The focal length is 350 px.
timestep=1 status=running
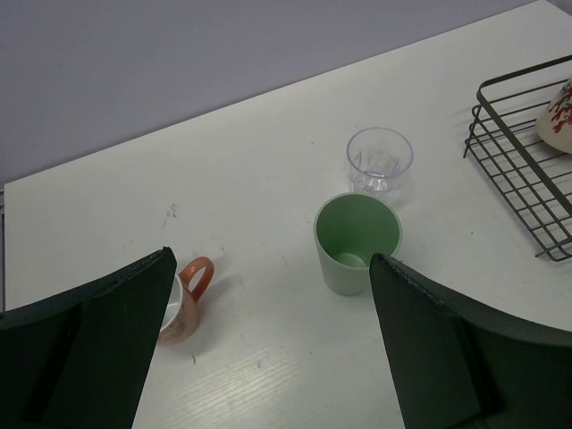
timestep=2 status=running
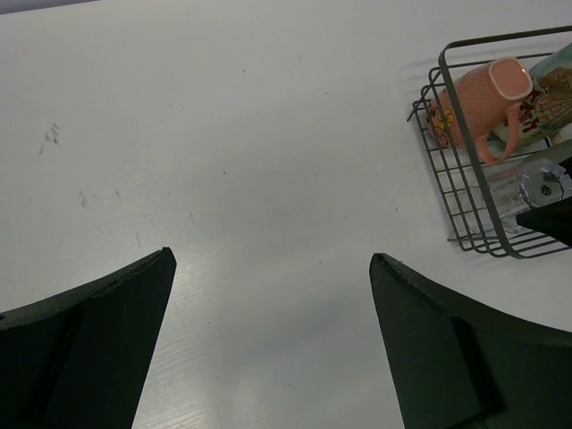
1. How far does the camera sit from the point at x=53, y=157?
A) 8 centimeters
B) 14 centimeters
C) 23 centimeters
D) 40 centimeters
D)
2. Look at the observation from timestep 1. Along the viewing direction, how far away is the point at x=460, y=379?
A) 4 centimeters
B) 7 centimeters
B)
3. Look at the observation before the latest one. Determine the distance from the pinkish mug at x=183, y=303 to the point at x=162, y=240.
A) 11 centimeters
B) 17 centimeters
B)
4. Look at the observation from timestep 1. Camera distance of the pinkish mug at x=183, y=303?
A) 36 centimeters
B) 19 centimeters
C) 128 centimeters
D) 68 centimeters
A)
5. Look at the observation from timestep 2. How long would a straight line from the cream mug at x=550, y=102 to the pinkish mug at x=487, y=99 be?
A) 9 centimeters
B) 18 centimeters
A)
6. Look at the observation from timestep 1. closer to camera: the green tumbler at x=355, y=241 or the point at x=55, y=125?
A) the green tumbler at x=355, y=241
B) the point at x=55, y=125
A)
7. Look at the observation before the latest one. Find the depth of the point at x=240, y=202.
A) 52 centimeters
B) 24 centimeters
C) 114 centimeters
A)
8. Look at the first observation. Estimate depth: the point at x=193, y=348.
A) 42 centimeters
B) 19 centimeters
A)
